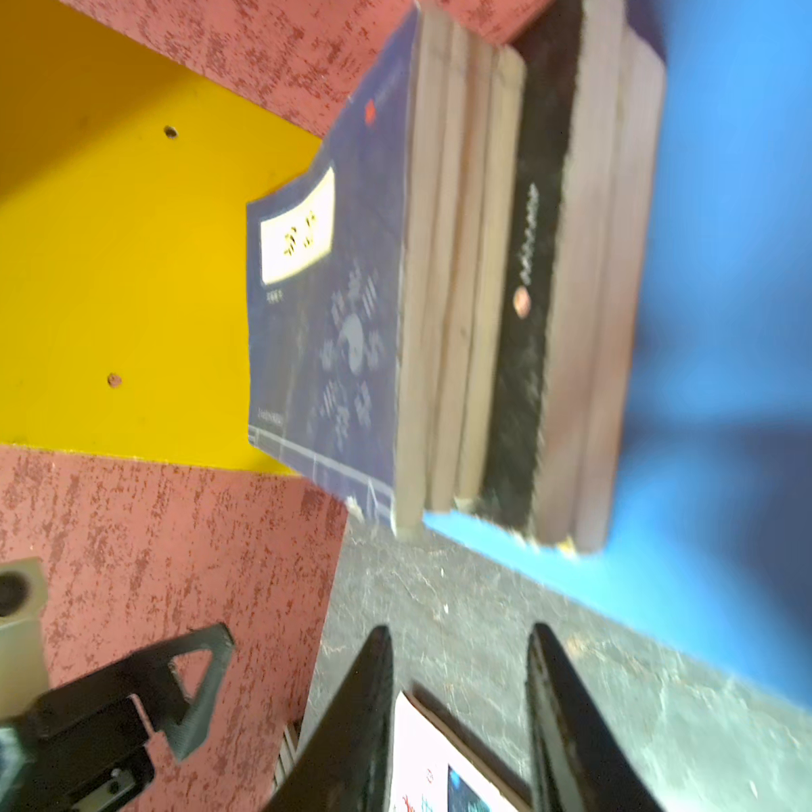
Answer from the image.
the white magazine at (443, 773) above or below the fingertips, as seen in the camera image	below
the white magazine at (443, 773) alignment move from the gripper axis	0.4 centimeters to the left / 32.1 centimeters down
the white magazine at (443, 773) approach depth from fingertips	13.2 centimeters
